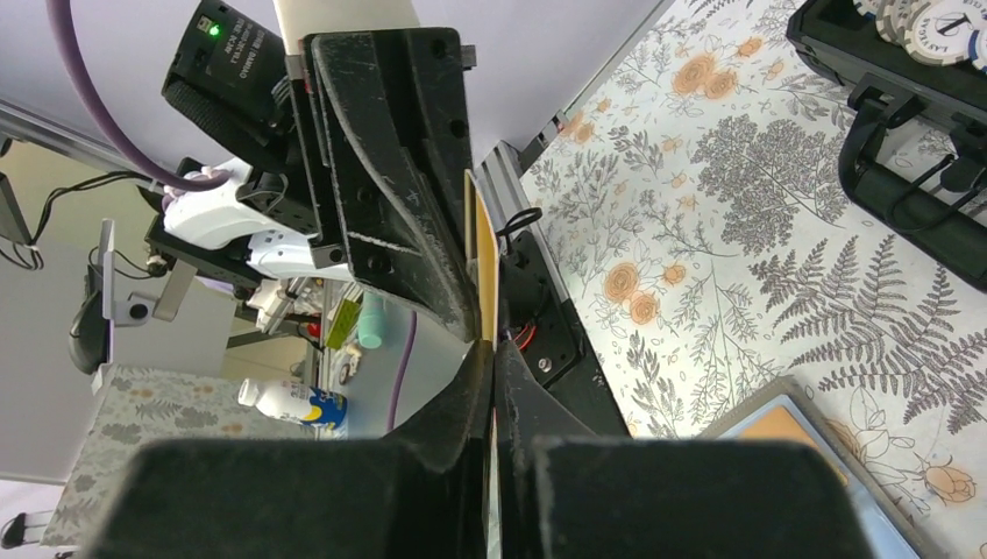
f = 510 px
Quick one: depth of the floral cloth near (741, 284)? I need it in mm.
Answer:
374 millimetres.
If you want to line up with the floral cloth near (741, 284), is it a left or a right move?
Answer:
Right.
